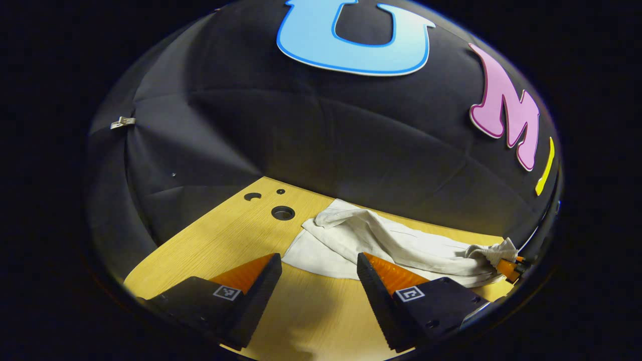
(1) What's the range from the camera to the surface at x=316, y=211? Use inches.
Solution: 15.4 inches
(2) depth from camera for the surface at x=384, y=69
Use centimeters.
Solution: 18.3 centimeters
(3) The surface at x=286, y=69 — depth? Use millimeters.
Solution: 224 millimeters
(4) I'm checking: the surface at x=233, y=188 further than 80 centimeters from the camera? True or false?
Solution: false
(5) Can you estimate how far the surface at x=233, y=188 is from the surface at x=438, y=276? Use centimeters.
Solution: 61.1 centimeters
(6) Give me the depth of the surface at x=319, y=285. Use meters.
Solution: 0.214 meters
